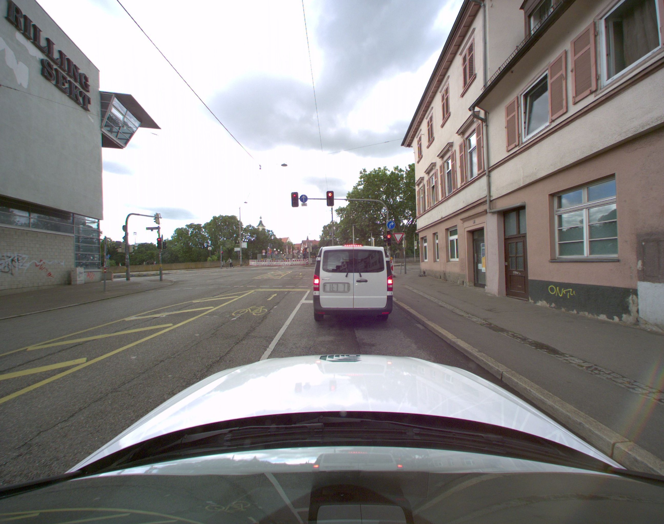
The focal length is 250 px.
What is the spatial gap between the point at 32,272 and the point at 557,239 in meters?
24.3

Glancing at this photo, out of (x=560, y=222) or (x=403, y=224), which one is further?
(x=403, y=224)

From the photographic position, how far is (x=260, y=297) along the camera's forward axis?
32.7 feet

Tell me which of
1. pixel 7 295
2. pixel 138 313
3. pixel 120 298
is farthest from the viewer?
pixel 7 295

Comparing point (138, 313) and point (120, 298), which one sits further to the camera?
point (120, 298)

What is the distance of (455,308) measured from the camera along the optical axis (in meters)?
7.27

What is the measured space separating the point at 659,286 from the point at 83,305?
16.9 metres

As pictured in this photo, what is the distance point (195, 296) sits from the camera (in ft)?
33.6

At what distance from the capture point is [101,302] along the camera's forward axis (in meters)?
10.2

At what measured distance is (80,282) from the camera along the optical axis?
16.7 metres

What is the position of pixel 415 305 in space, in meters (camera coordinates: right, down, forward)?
(2.38, 1.36, 7.55)

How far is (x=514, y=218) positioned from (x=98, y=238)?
87.8ft

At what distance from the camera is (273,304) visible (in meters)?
8.34

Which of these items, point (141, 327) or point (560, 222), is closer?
point (141, 327)

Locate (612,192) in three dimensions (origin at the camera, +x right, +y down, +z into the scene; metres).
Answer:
(5.85, -1.43, 5.28)

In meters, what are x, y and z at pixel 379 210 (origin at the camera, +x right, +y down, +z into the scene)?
(7.82, -8.88, 44.91)

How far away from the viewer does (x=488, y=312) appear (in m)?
6.70

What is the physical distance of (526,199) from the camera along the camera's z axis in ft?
24.9

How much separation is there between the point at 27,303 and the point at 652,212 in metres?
19.7

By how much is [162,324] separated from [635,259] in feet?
33.8

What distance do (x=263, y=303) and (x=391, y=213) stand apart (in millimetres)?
41939

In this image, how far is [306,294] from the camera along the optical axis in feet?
34.9

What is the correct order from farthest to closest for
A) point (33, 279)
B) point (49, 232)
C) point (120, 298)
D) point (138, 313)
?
point (49, 232)
point (33, 279)
point (120, 298)
point (138, 313)
